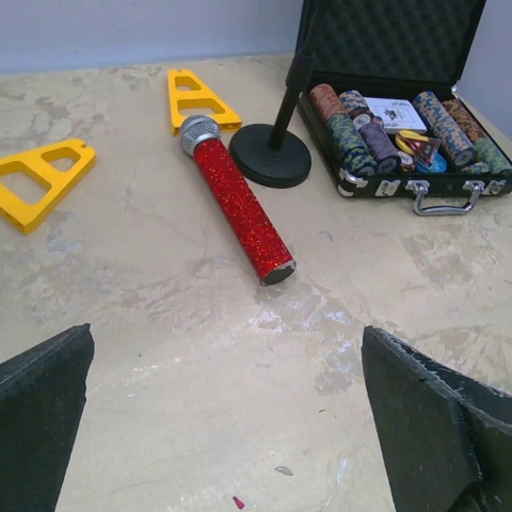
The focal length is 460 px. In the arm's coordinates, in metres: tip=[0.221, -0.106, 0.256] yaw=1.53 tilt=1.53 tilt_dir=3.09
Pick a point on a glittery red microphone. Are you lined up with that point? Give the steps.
Glittery red microphone: at (202, 143)
Where the gripper would land if lowered straight down: (161, 499)
Gap right in the image ~ -0.001 m
Gap up in the image ~ 0.362 m
Image right, in the arm's axes = (cos(yaw), sin(yaw)) = (cos(1.53), sin(1.53)) = (0.041, 0.999)
Image up, in the arm's axes = (-sin(yaw), cos(yaw)) = (-0.999, 0.041)
Move = gap right * image right + gap up * image up = -0.001 * (0.041, 0.999) + 0.362 * (-0.999, 0.041) = (-0.362, 0.014) m
Target = tip + move = (0.221, -0.106) + (-0.362, 0.014) = (-0.141, -0.092) m
Distance to move = sqrt((-0.362)**2 + 0.014**2) = 0.362 m
Lined up (within 0.02 m)? 0.362 >= 0.02, so no
